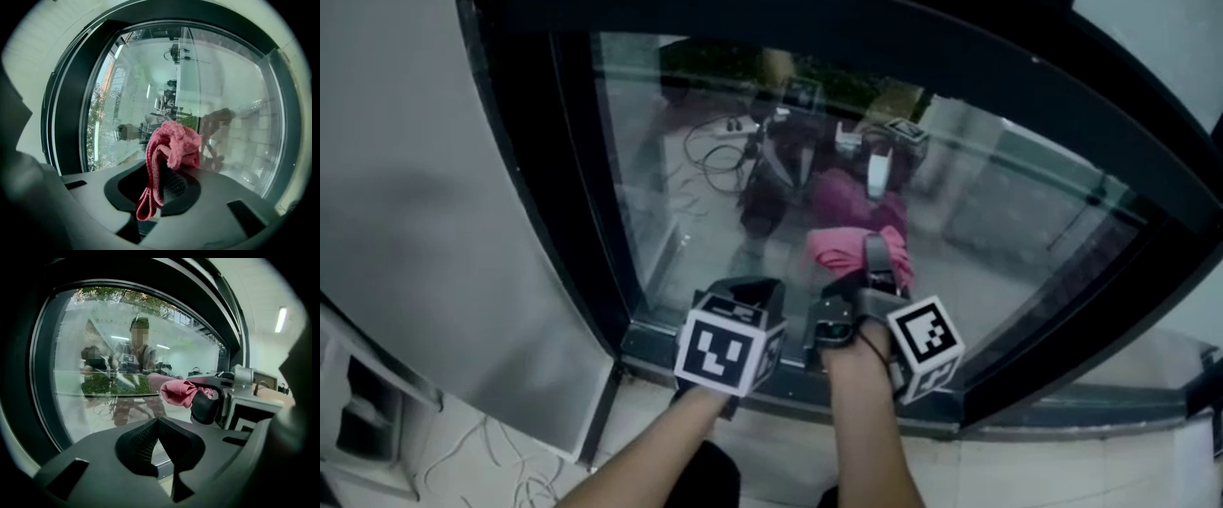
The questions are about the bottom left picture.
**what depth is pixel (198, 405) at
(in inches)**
Its depth is about 5.3 in.

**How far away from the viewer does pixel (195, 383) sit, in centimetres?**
It's roughly 14.8 cm from the lens.

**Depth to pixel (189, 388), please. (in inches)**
The depth is 5.7 in.

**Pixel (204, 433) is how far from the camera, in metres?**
The camera is 0.055 m from pixel (204, 433).

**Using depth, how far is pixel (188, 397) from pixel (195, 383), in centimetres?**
Around 3.2 cm.

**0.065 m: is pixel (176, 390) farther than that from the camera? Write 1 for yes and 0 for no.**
1

